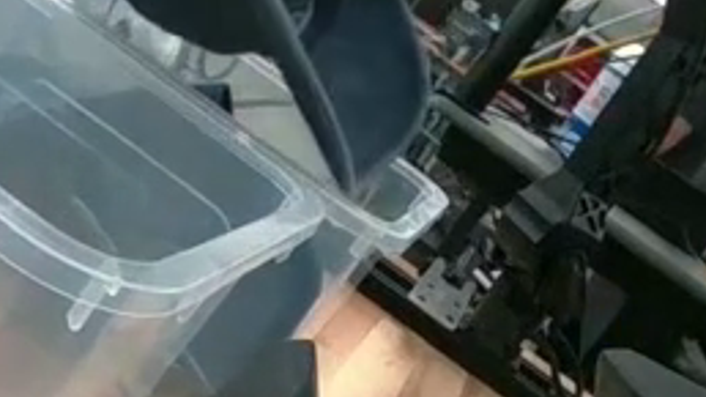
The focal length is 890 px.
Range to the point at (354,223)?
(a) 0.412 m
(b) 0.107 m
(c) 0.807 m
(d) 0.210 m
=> a
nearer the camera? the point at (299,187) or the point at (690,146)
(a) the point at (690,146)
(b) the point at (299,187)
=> b
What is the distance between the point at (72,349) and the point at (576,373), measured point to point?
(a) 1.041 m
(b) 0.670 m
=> b
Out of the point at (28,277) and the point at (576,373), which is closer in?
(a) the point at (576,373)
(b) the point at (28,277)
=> b
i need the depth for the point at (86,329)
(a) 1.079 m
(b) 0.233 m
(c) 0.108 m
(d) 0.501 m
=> b
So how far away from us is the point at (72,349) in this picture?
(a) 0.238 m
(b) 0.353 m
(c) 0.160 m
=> a
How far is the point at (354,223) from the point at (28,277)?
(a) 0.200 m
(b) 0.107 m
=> a
